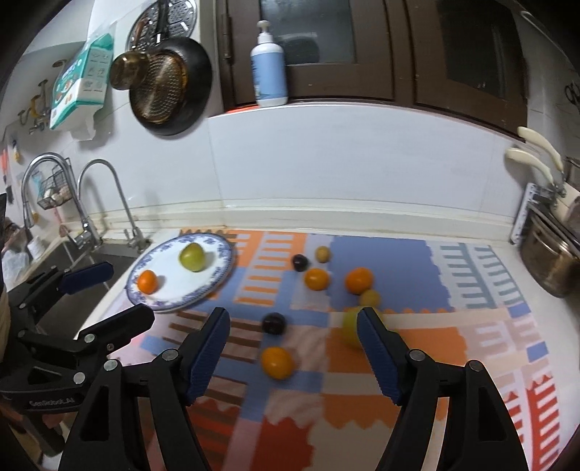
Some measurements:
How far is the plate @ x=181, y=282 from where the picture was taken?
[1] 206 mm
[2] 585 mm
[3] 122 mm
[4] 347 mm
4

Estimate the distance between the camera and point x=220, y=263.
[1] 372 mm
[2] 102 mm
[3] 195 mm
1

Work out how far the plate @ x=181, y=282 is from point x=195, y=218.
[1] 101 mm
[2] 205 mm
2

Ranking point x=269, y=111 and point x=195, y=218 by distance from the camera, which comes out farther?
[1] point x=195, y=218
[2] point x=269, y=111
1

Is point x=475, y=276 less than 240 mm from the camera?
[1] Yes
[2] No
2

